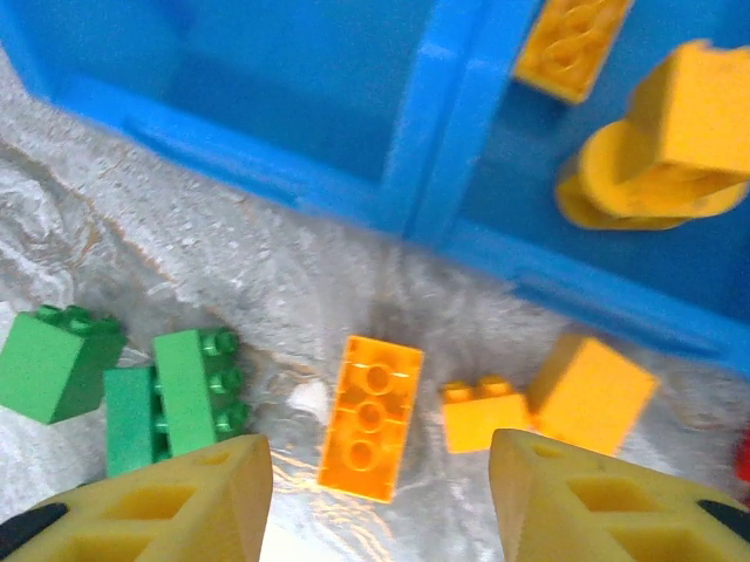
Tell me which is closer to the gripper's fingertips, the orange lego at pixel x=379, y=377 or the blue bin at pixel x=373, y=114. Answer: the orange lego
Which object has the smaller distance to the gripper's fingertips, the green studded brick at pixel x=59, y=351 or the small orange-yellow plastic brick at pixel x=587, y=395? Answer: the small orange-yellow plastic brick
